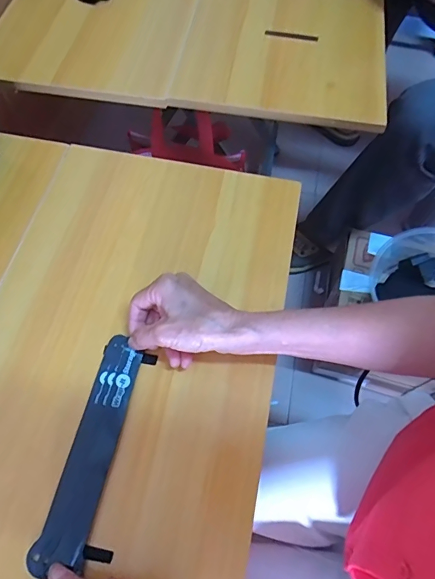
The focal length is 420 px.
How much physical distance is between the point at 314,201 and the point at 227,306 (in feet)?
2.65

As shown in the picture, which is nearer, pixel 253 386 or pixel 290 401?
pixel 253 386

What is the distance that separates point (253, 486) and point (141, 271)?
0.23 metres

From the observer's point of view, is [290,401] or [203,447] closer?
[203,447]

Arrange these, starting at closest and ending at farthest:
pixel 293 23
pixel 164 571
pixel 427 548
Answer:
pixel 427 548 < pixel 164 571 < pixel 293 23

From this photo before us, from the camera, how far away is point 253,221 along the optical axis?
476 mm

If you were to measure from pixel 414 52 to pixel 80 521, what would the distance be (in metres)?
1.60

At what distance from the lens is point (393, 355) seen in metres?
0.34

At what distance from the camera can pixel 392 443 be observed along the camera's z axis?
1.451 ft

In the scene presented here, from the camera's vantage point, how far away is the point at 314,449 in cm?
44.2

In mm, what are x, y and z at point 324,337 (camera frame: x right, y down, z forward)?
(89, 40, 351)

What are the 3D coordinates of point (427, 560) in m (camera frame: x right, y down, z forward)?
(0.145, 0.188, 0.299)

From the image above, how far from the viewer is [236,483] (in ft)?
1.19

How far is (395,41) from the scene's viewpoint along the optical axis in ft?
4.46

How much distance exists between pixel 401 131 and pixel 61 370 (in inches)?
21.59

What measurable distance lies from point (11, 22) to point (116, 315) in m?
0.55

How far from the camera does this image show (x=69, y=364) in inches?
16.08

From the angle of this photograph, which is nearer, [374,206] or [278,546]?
[278,546]

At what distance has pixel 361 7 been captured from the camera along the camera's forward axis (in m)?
0.65

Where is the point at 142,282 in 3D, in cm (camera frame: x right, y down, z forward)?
(-8.0, -0.8, 44.5)

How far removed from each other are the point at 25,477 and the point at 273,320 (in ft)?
0.83

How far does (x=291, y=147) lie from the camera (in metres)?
1.16

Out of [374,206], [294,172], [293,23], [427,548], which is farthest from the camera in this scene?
[294,172]
